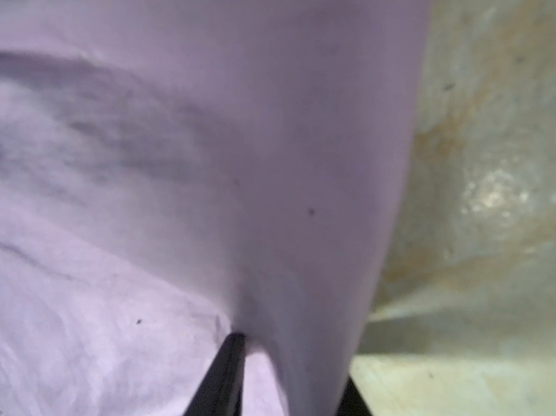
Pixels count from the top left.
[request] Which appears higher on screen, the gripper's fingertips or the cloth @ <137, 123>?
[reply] the cloth @ <137, 123>
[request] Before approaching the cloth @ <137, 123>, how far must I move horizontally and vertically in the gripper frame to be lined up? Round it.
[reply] 1 in left / 3 in up
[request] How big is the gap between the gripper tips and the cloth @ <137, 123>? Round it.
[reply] 3 in
